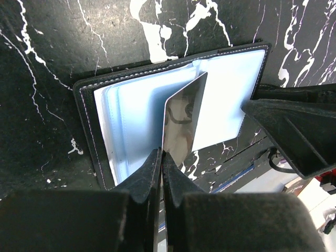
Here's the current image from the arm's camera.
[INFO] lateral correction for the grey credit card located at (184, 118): Right
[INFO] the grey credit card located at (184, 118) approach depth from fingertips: 2.0 cm
